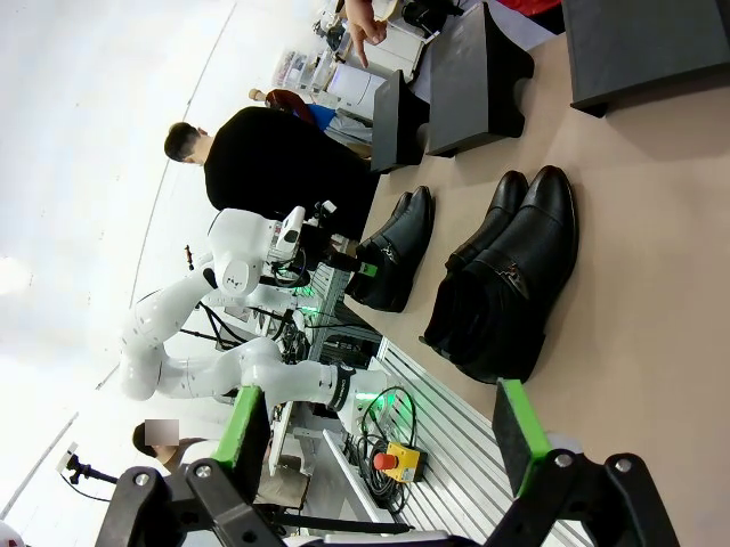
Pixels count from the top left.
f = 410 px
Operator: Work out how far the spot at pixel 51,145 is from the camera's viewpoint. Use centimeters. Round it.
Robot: around 330 centimeters
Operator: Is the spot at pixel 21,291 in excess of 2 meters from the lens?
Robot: yes
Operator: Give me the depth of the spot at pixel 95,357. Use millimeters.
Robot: around 3930 millimeters
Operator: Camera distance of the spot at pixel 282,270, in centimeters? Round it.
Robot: around 83 centimeters
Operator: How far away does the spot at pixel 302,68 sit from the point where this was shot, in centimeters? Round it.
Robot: around 412 centimeters
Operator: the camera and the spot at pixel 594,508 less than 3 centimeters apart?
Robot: no
